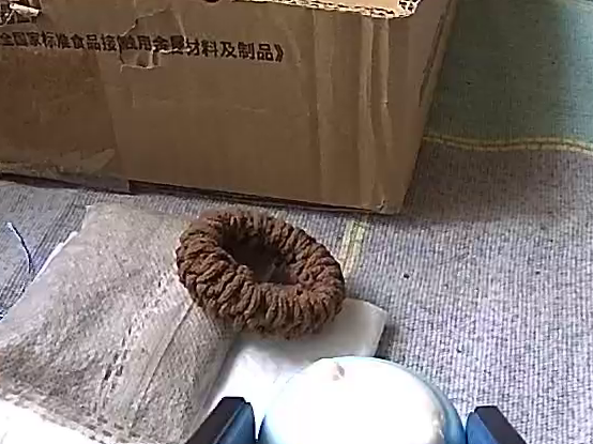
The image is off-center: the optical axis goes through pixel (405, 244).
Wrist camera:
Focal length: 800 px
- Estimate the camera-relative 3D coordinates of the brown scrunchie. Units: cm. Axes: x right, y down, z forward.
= (-3.2, 1.0, 23.2)
